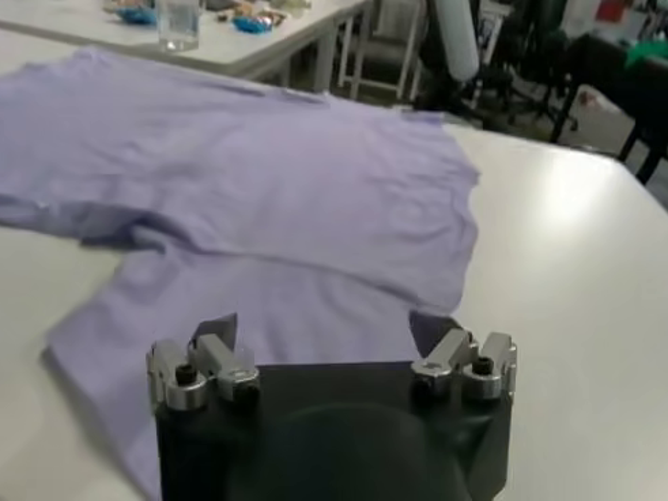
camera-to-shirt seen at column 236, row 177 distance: 410 millimeters.
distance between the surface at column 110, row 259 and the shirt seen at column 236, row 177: 148 millimeters.
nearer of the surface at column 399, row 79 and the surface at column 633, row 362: The surface at column 633, row 362.
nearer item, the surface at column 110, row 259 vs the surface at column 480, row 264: The surface at column 110, row 259.
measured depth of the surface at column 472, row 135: 611 millimeters.
